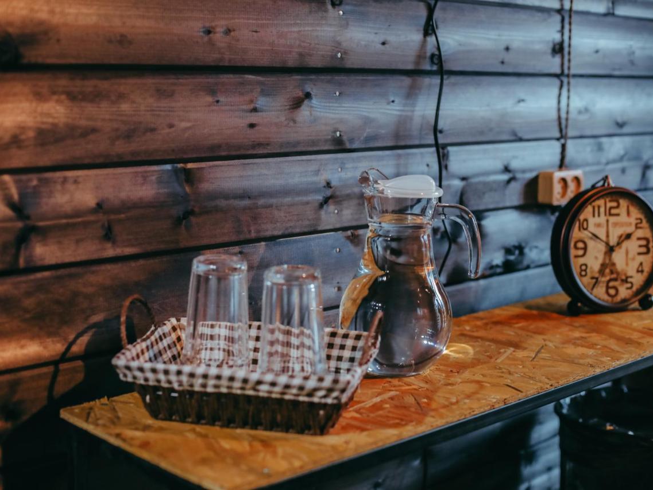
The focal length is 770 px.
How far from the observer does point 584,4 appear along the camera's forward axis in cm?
187

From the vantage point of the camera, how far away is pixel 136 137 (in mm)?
1193

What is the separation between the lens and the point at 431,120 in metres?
1.60

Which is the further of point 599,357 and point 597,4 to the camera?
point 597,4

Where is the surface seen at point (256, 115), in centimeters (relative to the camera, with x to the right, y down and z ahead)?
(-12, -22, 132)

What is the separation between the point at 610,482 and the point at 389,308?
27.6 inches

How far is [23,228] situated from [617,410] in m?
1.36

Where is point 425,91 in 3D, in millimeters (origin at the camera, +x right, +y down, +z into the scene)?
(203, -314, 1577)

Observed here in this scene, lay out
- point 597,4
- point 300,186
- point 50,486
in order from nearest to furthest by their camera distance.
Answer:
point 50,486, point 300,186, point 597,4

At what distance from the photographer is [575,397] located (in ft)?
5.77

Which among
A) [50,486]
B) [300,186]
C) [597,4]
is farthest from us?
[597,4]

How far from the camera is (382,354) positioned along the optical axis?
1254 mm

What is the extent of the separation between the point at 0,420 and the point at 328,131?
28.7 inches

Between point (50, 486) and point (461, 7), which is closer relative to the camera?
point (50, 486)

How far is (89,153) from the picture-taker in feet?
3.78

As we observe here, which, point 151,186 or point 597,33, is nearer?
point 151,186

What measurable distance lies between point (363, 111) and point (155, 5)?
1.49 feet

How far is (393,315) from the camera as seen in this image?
125cm

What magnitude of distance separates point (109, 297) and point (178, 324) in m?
0.11

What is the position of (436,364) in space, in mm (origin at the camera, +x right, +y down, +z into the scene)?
(189, 206, 1328)

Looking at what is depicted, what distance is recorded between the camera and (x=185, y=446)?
0.99 m

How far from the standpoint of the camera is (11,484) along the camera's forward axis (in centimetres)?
114

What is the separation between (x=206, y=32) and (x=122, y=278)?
16.3 inches
